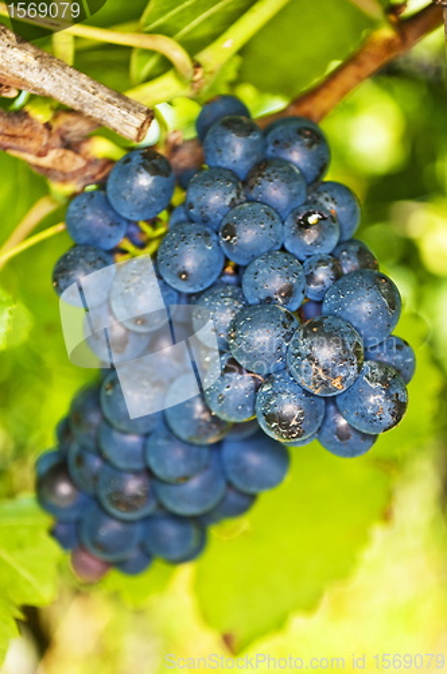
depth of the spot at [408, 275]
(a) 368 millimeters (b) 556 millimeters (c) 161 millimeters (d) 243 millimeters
d
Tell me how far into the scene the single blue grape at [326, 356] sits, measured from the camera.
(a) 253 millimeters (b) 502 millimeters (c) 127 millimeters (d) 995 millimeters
c
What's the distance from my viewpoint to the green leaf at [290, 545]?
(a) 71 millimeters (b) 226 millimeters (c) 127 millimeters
b
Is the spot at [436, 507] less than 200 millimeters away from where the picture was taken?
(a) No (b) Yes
a
